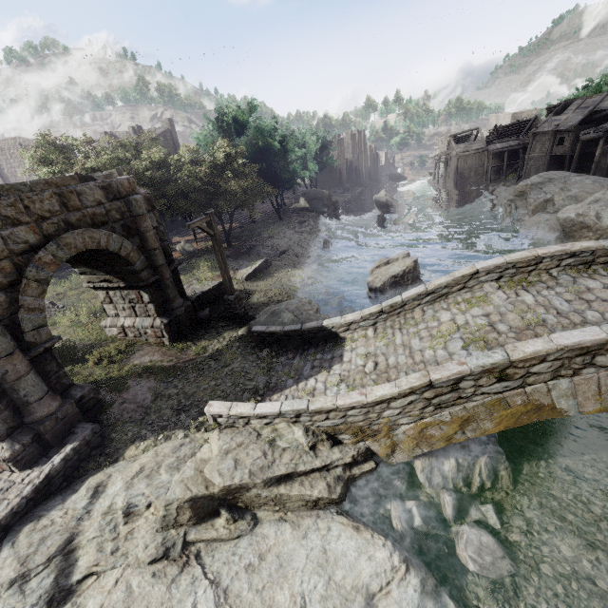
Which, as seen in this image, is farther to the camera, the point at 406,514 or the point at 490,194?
the point at 490,194

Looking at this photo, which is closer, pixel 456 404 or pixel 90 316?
pixel 456 404

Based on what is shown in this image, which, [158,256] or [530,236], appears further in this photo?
[530,236]

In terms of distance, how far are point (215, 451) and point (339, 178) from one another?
2915 inches

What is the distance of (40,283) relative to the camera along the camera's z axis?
775 centimetres

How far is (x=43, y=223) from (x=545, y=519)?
1429 centimetres

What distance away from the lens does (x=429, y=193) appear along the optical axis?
60531 millimetres

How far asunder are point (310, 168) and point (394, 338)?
4930 cm

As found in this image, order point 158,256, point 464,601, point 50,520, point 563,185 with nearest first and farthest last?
point 464,601 < point 50,520 < point 158,256 < point 563,185

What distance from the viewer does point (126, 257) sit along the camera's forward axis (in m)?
10.3

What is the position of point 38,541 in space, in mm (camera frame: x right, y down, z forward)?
(-5254, 4690, 6016)

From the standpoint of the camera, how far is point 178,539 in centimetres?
614

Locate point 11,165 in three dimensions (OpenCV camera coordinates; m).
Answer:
(-35.89, -16.98, 37.34)

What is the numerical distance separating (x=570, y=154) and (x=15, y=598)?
55320 millimetres

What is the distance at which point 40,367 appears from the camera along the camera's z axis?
785 centimetres

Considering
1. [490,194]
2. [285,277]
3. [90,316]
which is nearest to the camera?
[90,316]

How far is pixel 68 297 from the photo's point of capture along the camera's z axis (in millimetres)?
17953

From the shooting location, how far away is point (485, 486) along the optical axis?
7773 mm

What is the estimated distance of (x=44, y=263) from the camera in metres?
7.84

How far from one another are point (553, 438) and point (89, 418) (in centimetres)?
1337

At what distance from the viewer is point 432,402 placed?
6445mm

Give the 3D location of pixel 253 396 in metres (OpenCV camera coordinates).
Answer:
(-1.51, 2.75, 9.03)

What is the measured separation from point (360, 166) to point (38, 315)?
3293 inches
